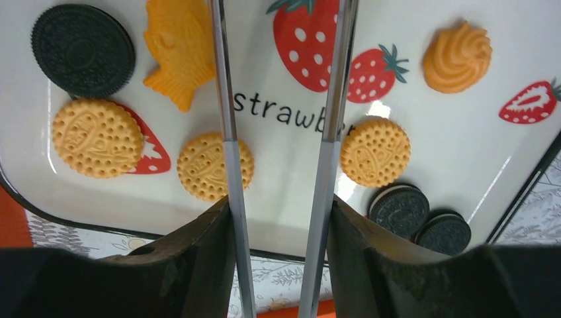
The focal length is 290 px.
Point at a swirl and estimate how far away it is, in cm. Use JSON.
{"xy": [457, 55], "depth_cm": 16.9}
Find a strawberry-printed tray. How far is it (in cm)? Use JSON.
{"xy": [463, 132], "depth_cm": 20.4}
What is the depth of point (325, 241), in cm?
12.6
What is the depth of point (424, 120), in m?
0.197
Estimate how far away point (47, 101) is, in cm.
16.3
